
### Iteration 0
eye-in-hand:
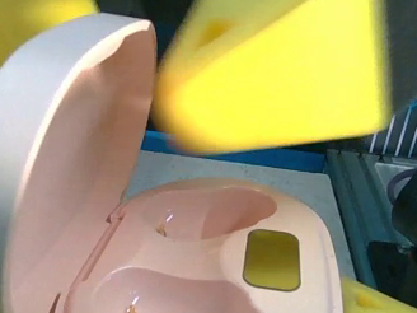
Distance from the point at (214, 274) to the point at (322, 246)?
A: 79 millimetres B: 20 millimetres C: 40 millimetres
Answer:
B
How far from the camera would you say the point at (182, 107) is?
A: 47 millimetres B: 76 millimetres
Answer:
B

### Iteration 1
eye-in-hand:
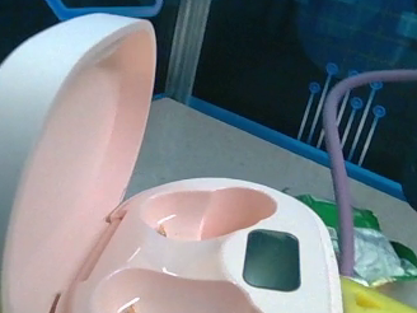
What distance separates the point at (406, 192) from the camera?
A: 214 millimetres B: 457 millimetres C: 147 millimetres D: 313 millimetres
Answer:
A
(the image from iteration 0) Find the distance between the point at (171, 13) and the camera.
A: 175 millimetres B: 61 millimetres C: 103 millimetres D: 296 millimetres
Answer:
A
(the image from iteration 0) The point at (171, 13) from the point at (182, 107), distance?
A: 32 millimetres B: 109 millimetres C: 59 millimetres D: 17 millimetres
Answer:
B

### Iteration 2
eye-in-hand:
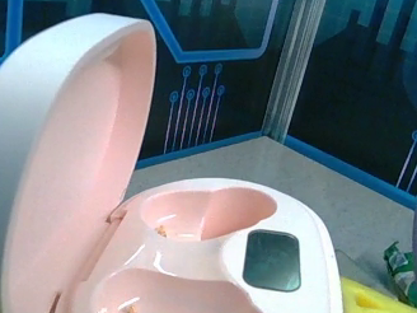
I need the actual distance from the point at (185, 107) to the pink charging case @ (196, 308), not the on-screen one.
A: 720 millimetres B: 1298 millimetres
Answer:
A
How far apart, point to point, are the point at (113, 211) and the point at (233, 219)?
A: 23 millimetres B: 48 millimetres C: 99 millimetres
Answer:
A
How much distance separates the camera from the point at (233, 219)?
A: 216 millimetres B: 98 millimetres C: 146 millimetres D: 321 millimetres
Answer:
B
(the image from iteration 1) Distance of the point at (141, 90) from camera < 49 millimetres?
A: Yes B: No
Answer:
B
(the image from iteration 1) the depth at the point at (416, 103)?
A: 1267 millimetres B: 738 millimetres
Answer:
B
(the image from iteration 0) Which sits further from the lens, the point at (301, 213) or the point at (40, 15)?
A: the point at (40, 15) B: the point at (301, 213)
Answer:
A
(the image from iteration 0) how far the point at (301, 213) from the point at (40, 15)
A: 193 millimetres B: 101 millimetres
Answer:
B
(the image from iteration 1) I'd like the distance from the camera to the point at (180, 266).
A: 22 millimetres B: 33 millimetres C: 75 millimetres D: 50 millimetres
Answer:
C
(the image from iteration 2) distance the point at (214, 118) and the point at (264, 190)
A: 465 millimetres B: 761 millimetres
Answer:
B
